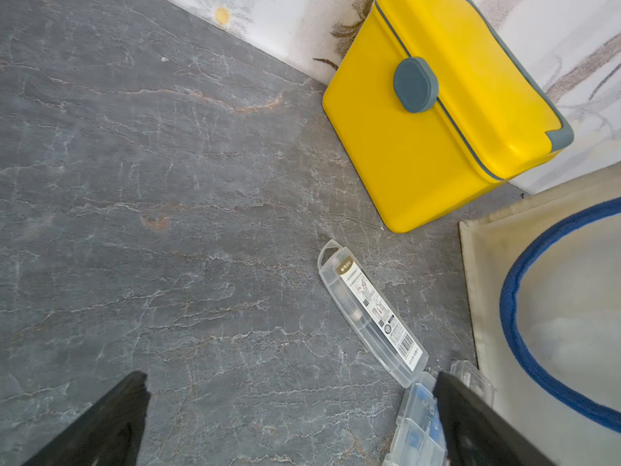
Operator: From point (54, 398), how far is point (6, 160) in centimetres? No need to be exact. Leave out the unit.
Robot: 16
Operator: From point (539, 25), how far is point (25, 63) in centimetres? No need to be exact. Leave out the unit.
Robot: 57
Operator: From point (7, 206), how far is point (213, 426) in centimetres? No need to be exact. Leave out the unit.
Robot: 20
